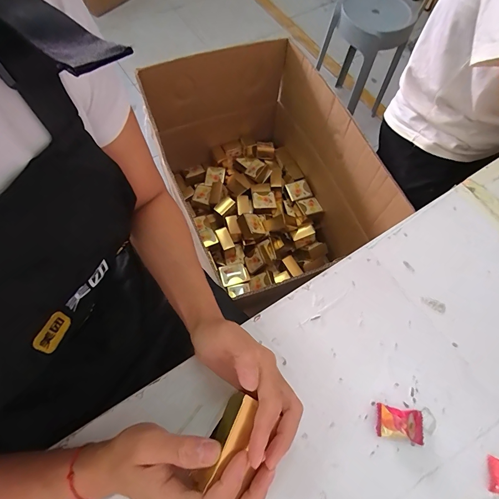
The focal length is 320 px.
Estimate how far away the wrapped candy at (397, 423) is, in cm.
32.4
